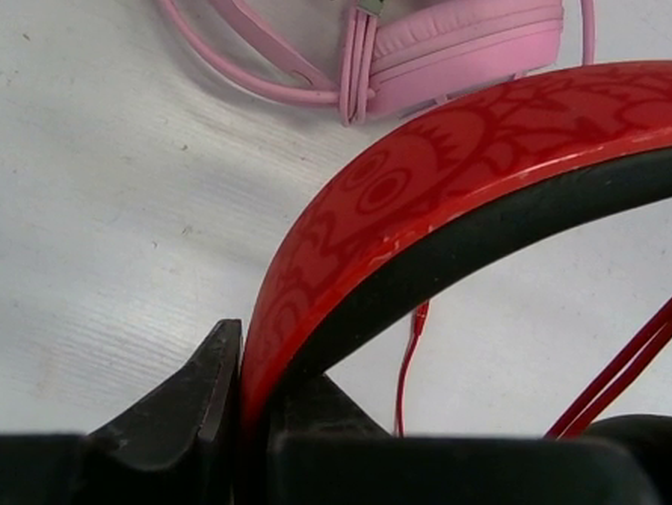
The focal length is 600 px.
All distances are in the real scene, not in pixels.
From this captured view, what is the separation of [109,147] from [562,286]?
0.312m

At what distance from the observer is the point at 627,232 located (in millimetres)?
438

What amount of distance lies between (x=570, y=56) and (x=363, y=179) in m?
0.356

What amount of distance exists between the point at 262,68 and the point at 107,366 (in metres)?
0.187

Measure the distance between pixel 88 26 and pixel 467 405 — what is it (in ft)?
1.085

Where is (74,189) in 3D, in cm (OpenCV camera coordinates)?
(-13.9, -3.3, 30.5)

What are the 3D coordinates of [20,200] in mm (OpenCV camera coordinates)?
(-165, -27, 296)

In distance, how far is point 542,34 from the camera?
274 millimetres

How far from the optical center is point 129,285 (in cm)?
32.2

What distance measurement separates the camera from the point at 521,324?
1.372 feet

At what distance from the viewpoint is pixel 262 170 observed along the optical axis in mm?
339

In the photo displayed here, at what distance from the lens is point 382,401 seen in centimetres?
38.9

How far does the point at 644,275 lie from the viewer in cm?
45.0

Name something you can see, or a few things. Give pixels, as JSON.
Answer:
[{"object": "red band", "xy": [493, 158]}]

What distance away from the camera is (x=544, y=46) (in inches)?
10.91

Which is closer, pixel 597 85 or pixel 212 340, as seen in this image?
pixel 597 85

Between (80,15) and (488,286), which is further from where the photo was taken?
(488,286)
